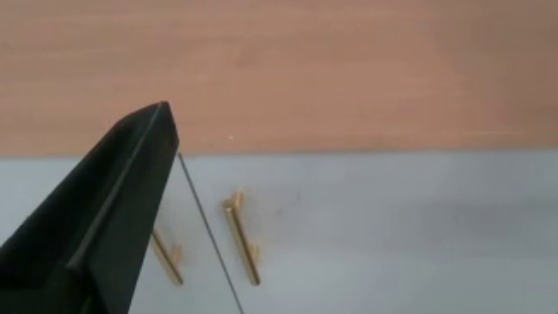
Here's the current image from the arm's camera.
Behind the spot at x=31, y=110, at a greater camera distance, sits the spot at x=420, y=256, by 131 millimetres.
From the lens, the spot at x=215, y=53 is about 498 millimetres away.
The image puts the spot at x=231, y=118 at a depth of 442 millimetres.
